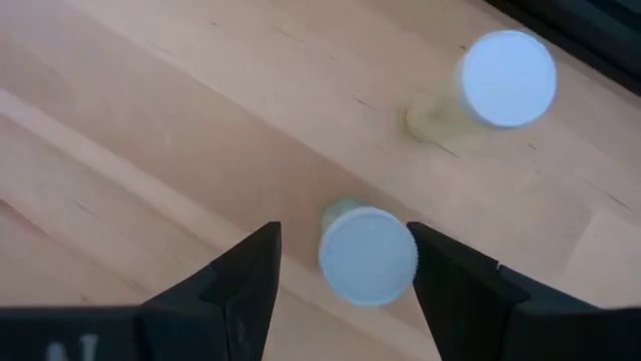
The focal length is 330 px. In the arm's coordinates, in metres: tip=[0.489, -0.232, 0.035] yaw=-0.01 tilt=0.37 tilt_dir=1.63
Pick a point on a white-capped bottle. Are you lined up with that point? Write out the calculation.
White-capped bottle: pixel (366, 255)
Going straight down, the gripper lands at: (350, 235)
Gap right in the picture ≈ 0.002 m
Gap up in the picture ≈ -0.001 m
Picture right, in the arm's axes = (cos(yaw), sin(yaw)) = (cos(-0.01), sin(-0.01)) = (1.000, -0.010)
Picture up, in the arm's axes = (-sin(yaw), cos(yaw)) = (0.010, 1.000)
Move = gap right * picture right + gap up * picture up = 0.002 * (1.000, -0.010) + (-0.001) * (0.010, 1.000) = (0.002, -0.001) m
New position = tip + move = (0.489, -0.232) + (0.002, -0.001) = (0.491, -0.233) m
Length of the move = sqrt(0.002^2 + (-0.001)^2) = 0.002 m
Lined up (within 0.02 m)? 0.002 < 0.02, so yes
